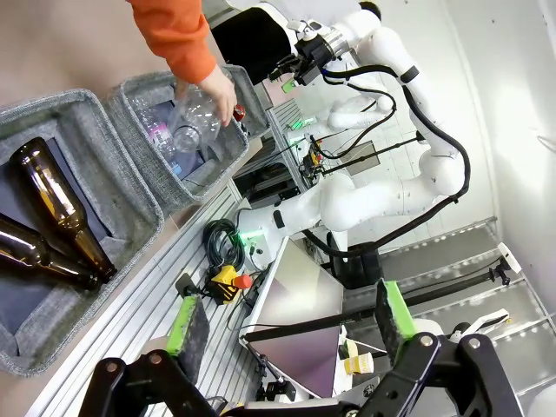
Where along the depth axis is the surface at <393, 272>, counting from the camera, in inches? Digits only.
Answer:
146.3
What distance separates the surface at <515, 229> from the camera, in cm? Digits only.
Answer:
276.4
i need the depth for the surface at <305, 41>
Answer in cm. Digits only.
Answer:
73.3
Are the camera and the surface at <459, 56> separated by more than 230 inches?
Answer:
No.
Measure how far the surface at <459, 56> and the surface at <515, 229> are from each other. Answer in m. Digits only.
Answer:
1.964
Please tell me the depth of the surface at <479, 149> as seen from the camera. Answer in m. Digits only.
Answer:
3.058
